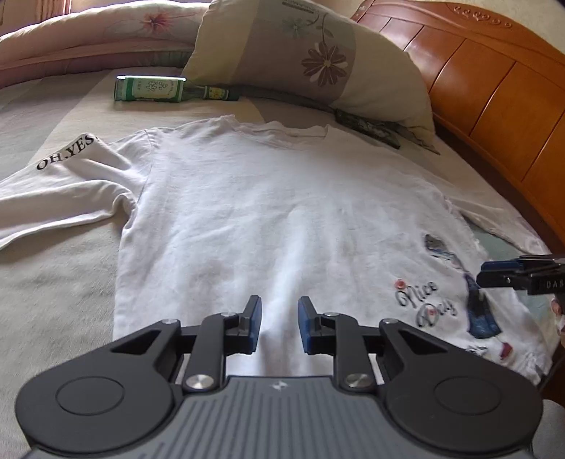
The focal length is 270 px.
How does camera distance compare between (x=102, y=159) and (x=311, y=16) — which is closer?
(x=102, y=159)

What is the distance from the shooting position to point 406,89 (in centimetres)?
56.7

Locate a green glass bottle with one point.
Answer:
(163,89)

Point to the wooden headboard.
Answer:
(500, 103)

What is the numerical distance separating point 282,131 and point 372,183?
0.160m

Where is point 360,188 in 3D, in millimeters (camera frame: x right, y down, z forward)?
(101, -54, 342)

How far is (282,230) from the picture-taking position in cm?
24.4

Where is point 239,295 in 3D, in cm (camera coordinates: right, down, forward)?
(-3.0, 4.6, 18.3)

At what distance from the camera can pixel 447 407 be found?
4.3 cm

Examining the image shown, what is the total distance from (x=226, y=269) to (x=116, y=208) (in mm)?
116

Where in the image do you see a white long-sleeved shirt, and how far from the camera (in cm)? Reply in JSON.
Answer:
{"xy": [282, 212], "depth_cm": 26.6}

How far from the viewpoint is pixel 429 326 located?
0.205 meters

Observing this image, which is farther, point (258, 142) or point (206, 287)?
point (258, 142)

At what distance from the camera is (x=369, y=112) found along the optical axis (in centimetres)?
58.5

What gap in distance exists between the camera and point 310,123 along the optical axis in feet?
1.585

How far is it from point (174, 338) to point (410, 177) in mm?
446

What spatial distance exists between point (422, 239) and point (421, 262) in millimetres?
45

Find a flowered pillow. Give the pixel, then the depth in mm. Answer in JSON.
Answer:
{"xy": [319, 56], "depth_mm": 486}

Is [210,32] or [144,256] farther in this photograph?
[210,32]

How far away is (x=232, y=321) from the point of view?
0.100 meters

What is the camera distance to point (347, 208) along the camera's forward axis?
29.9 centimetres
